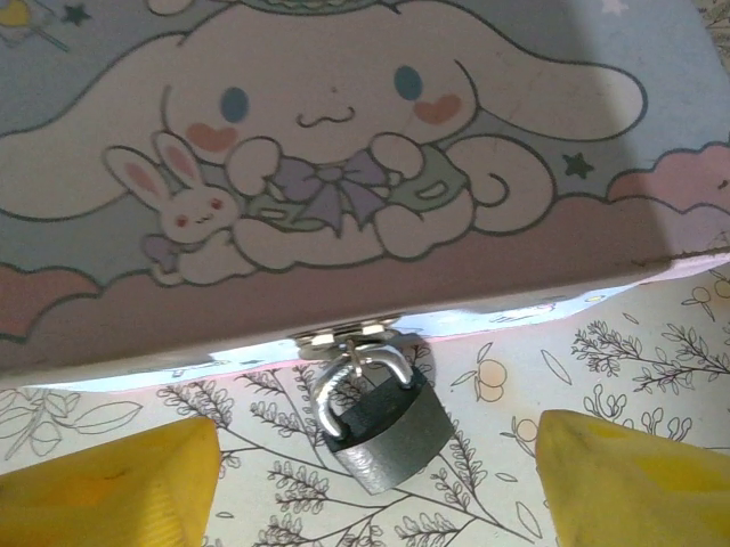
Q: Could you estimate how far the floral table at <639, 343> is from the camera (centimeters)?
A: About 15.0 cm
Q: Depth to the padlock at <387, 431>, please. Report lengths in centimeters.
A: About 11.3 cm
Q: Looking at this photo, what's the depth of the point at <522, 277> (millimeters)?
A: About 78 mm
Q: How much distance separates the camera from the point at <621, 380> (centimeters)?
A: About 14.6 cm
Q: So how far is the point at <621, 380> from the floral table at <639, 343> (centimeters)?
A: About 1.5 cm
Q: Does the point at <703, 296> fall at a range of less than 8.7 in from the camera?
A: Yes
